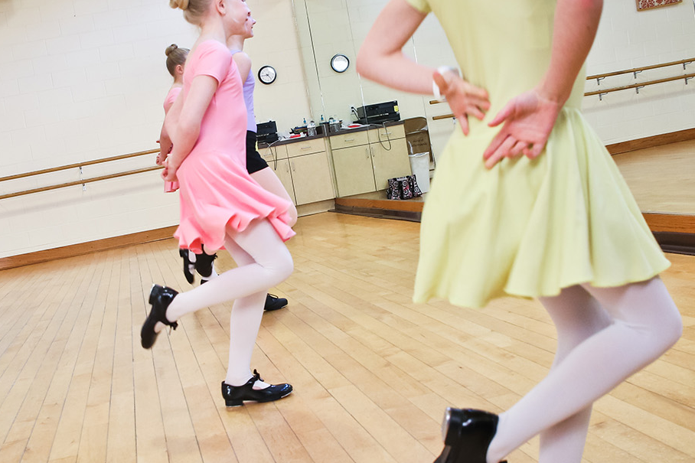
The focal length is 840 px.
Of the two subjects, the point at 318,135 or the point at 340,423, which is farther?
the point at 318,135

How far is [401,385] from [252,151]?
5.48 ft

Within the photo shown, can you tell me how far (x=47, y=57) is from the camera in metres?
9.53

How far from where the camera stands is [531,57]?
43.5 inches

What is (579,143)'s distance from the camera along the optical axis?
43.0 inches

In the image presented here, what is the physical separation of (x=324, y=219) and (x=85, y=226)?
2.95 meters

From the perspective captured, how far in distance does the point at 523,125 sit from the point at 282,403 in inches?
62.9

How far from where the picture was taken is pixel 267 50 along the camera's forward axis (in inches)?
403

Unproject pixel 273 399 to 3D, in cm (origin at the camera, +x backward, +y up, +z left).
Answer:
(-251, -50, 22)

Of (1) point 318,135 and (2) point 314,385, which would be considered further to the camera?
(1) point 318,135

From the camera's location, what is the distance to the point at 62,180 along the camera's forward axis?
960 centimetres

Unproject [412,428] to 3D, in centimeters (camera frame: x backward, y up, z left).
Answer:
(-206, -48, -15)

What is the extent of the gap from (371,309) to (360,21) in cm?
427

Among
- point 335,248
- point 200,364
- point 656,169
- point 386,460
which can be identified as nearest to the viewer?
point 386,460

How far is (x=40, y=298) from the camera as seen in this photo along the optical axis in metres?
6.11

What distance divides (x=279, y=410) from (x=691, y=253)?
82.0 inches

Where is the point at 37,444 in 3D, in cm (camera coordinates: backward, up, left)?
(-244, -64, 93)

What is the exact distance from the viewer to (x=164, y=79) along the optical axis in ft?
32.3

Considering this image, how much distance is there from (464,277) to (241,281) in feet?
4.27

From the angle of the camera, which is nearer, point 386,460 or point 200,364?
point 386,460

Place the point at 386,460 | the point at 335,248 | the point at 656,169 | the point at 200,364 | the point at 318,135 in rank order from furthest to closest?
the point at 318,135 → the point at 335,248 → the point at 656,169 → the point at 200,364 → the point at 386,460

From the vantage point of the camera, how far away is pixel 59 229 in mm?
9585

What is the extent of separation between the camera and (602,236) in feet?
3.46
